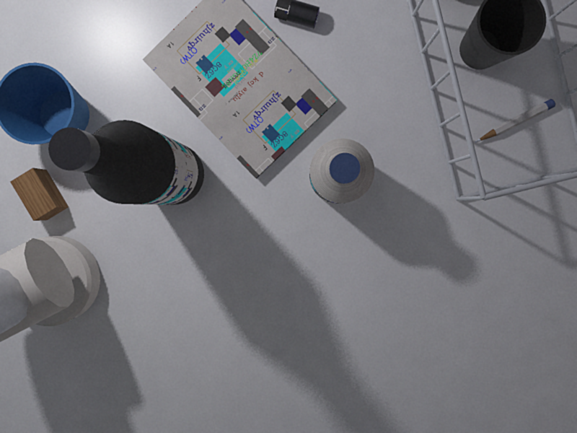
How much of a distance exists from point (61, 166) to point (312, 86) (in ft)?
1.165

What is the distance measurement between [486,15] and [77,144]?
1.558ft

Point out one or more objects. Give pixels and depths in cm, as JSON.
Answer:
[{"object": "cup", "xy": [502, 32], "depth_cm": 64.7}, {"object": "book", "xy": [240, 81], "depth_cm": 66.5}, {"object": "pencil", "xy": [519, 119], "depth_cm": 66.0}, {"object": "bottle", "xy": [130, 163], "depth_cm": 45.6}]

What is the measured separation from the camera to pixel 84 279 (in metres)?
0.655

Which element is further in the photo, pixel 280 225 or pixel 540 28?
pixel 280 225

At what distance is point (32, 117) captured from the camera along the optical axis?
669mm

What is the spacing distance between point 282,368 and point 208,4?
45.1cm

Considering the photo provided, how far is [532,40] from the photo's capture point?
1.889 ft

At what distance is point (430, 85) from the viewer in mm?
665

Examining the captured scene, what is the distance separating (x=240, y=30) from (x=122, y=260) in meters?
0.316

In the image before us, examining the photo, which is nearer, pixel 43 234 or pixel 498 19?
pixel 498 19

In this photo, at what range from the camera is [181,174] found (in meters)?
0.561

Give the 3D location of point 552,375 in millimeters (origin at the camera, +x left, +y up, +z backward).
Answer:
(-321, -194, -674)

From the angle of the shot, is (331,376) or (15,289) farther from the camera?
(331,376)

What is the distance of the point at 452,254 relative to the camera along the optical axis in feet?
2.216

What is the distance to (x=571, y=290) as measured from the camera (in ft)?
2.203

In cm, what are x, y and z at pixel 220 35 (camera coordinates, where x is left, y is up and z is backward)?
(8.2, 21.7, -66.4)

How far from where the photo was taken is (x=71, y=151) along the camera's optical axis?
0.384 metres
